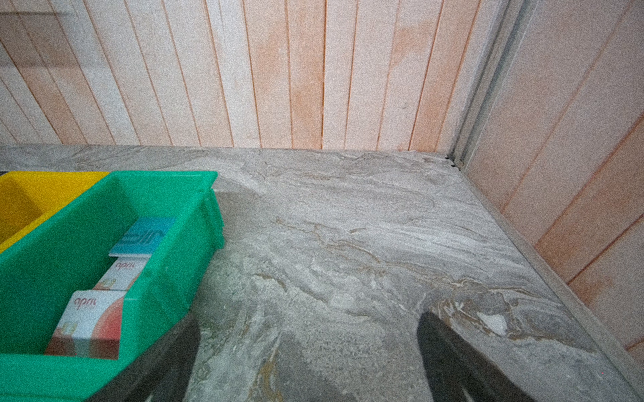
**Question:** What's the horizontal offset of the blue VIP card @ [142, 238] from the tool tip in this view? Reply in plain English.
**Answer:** 178 millimetres left, approximately.

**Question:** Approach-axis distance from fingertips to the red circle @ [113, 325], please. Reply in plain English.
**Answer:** Something like 59 millimetres.

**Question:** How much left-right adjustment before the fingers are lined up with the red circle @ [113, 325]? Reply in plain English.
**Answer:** Just about 155 millimetres left.

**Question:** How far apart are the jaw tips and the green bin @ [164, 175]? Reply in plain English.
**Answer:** The fingertips are 222 millimetres from the green bin @ [164, 175].

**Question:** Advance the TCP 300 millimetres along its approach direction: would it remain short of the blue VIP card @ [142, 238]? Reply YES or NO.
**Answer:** NO

